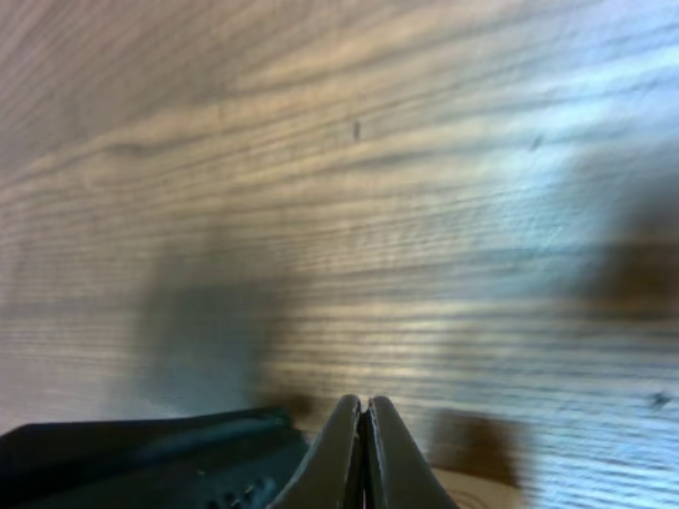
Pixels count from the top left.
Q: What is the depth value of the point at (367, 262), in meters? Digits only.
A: 0.148
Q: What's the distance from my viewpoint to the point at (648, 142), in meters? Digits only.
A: 0.103
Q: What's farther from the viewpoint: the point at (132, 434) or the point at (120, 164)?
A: point at (120, 164)
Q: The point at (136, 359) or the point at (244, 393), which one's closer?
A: point at (244, 393)
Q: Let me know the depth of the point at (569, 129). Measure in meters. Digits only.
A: 0.112
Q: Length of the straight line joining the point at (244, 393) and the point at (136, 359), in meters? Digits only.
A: 0.068
